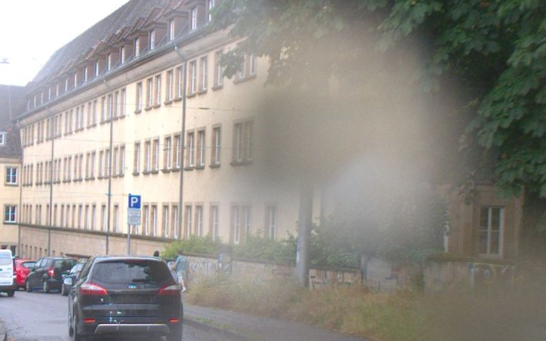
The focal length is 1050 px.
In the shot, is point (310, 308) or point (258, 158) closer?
point (310, 308)

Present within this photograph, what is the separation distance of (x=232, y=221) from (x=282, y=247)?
1006 cm

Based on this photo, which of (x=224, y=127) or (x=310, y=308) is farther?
(x=224, y=127)

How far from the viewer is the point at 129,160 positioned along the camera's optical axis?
231 feet

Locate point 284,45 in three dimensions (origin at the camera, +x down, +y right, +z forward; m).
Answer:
(-2.12, 0.19, 19.00)

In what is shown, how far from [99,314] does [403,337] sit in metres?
4.73

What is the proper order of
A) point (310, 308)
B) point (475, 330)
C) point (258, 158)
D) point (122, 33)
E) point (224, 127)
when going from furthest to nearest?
point (122, 33) > point (224, 127) > point (258, 158) > point (310, 308) > point (475, 330)

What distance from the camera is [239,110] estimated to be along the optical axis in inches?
2034

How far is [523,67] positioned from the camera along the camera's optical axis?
48.4 feet

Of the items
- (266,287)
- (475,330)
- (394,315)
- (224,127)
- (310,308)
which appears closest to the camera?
(475,330)

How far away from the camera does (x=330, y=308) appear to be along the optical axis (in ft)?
69.9

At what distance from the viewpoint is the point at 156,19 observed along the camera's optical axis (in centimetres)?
6890

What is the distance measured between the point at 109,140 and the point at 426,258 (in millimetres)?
46729

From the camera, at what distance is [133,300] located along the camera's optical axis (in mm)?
16146

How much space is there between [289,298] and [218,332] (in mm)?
3786

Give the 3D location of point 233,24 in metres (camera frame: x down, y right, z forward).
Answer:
(-2.22, -0.63, 16.91)

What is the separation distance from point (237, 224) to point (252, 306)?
25982 mm

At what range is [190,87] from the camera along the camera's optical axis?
59.0m

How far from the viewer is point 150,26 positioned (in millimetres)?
69184

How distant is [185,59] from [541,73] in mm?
46198

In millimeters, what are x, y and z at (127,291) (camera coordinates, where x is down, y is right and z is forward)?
(1795, -2263, 16148)

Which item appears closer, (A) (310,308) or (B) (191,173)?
(A) (310,308)

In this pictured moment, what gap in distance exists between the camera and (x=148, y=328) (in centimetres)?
1615
